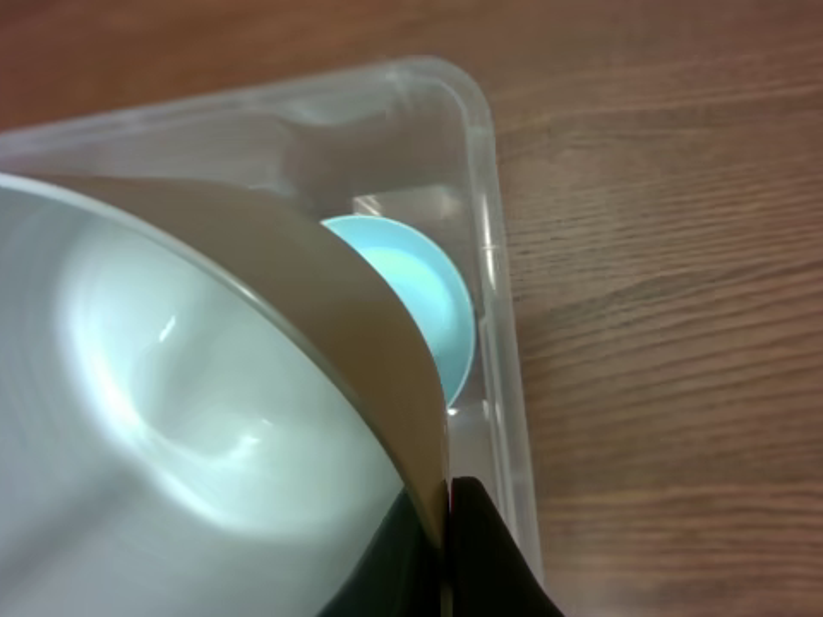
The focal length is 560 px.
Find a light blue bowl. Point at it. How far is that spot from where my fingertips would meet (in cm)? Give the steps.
Where the fingertips would meet: pixel (434, 510), depth: about 9.5 cm
Light blue bowl: pixel (403, 256), depth: about 29.1 cm
Forward = object depth - fingertip depth = 29.1 - 9.5 = 19.6 cm
Right of the fingertips: about -1.6 cm
Down from the fingertips: about -6.1 cm
Straight-line distance = sqrt(forward^2 + right^2 + down^2) = sqrt(19.6^2 + (-1.6)^2 + (-6.1)^2) = 20.6 cm
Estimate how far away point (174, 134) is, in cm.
22.1
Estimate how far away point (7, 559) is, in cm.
12.9
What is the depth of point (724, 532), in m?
0.31
